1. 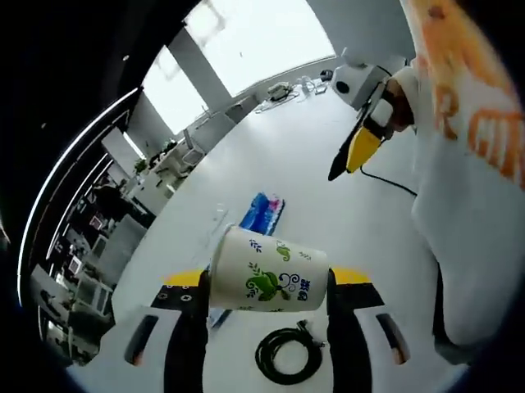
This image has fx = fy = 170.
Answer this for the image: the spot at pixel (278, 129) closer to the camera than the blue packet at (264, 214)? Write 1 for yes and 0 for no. 0
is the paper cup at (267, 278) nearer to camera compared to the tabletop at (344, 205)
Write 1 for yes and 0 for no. 1
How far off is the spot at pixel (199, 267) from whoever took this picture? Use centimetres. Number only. 42.2
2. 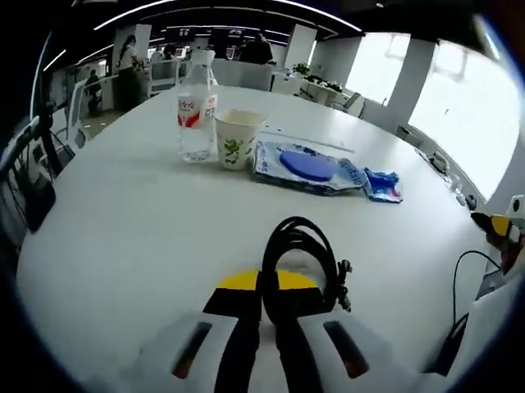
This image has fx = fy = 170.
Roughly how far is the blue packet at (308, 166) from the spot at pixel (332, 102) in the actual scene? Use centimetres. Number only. 321.8
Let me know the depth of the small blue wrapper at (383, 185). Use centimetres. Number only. 32.9
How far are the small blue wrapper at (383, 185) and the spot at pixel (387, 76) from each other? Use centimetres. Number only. 356.5
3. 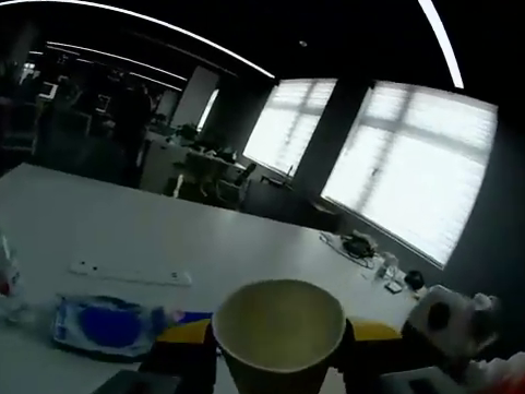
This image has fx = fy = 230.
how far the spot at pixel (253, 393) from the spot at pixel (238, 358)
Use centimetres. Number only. 2.8
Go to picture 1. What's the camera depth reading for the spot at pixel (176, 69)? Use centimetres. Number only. 235.0
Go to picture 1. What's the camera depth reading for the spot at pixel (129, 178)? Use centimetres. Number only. 418.4
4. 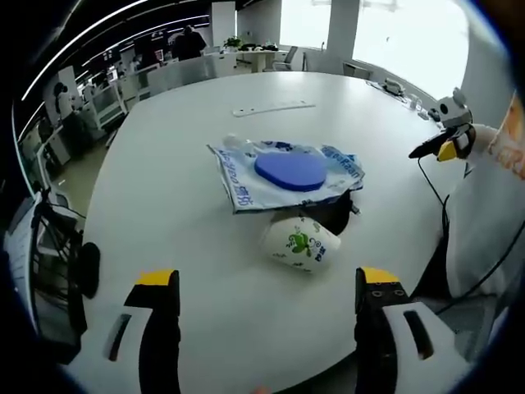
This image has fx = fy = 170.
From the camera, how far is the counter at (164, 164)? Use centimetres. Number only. 33.2
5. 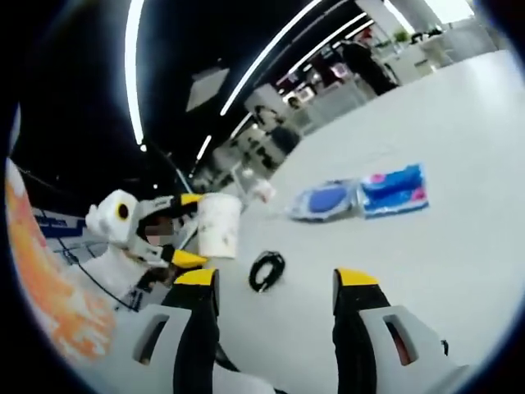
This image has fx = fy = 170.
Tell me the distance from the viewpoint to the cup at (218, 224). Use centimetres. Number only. 20.5
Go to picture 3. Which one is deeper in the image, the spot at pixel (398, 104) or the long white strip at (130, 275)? spot at pixel (398, 104)
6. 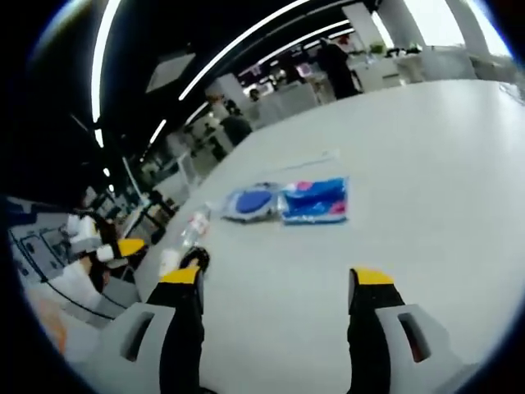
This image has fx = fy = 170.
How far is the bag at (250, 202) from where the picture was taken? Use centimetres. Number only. 43.3
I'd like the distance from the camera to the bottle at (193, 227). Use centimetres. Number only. 43.9
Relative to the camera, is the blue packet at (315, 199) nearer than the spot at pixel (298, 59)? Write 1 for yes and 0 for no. 1
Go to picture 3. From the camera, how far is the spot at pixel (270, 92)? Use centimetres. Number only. 456.9
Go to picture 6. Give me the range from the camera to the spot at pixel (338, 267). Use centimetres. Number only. 20.8
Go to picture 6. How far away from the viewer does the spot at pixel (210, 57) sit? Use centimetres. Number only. 310.9
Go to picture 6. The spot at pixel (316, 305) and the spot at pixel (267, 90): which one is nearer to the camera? spot at pixel (316, 305)
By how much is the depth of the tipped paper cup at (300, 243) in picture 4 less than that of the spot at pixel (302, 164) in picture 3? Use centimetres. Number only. 311.4
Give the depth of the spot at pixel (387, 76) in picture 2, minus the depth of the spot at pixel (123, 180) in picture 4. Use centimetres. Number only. 185.5
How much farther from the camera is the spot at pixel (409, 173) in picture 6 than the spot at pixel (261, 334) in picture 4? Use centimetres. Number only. 8.7
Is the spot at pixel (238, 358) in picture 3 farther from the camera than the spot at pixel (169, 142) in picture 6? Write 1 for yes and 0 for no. 0
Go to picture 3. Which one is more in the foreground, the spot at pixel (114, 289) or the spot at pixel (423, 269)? spot at pixel (114, 289)
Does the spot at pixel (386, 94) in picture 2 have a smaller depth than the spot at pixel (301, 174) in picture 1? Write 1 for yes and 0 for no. 0
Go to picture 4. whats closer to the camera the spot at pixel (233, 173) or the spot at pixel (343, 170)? spot at pixel (233, 173)
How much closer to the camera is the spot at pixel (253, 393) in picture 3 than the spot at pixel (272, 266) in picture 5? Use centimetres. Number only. 27.7
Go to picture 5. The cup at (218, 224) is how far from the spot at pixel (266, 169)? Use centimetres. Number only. 462.9
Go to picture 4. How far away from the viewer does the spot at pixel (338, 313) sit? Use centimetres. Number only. 17.0
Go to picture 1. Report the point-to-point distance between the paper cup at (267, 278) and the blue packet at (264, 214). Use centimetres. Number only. 33.5
